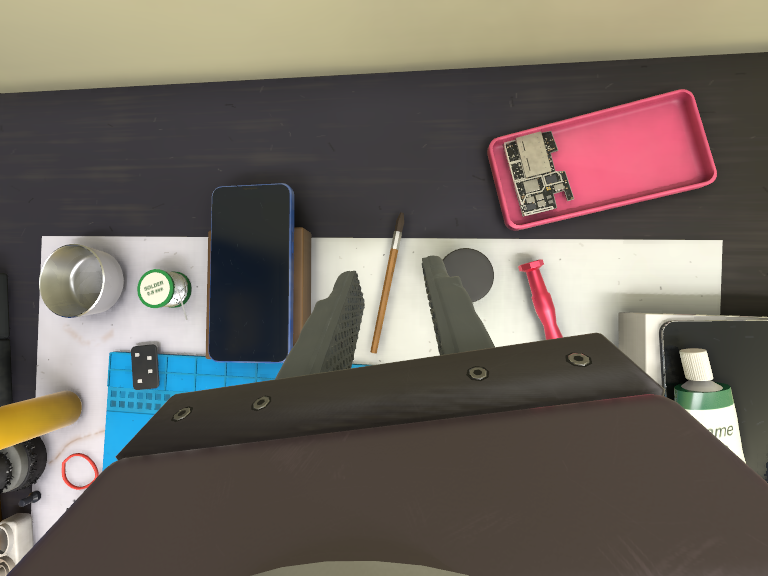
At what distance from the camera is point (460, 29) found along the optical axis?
0.240 metres

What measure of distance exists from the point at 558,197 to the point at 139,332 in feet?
1.293

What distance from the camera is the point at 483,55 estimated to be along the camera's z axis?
0.869 ft

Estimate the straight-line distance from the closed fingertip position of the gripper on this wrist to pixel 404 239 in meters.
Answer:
0.089

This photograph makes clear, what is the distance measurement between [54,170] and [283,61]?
0.258m

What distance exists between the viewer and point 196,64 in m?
0.285

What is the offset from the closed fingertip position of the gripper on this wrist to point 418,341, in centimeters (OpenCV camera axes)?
(2.4, 4.9, 7.4)

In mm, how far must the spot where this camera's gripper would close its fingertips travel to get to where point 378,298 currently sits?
81

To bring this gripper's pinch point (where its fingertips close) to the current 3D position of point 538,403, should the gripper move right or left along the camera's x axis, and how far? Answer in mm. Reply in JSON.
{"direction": "right", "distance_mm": 23}

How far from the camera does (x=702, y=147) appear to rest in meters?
0.236

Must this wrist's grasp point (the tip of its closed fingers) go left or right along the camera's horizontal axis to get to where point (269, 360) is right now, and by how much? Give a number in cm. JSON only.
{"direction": "left", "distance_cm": 9.6}

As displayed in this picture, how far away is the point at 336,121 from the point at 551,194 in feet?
0.647

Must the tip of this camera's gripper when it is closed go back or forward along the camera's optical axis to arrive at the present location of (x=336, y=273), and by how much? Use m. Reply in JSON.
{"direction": "forward", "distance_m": 0.084}

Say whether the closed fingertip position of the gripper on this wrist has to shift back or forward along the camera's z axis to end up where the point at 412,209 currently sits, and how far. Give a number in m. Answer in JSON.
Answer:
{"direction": "forward", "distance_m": 0.081}

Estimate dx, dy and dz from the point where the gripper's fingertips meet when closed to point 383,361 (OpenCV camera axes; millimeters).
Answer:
(-5, 67, 76)

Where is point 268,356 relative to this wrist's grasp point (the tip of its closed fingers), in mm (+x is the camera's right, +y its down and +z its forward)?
(-97, 58, 57)

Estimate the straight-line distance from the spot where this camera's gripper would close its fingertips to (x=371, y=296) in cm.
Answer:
8.2

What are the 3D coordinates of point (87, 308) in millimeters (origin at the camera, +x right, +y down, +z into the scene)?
(-283, 20, 292)

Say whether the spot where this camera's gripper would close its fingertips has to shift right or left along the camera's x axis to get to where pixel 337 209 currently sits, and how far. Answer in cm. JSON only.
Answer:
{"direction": "left", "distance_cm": 4.7}

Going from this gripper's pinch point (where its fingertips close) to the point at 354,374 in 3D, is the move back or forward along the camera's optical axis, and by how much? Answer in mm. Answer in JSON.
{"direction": "back", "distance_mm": 111}
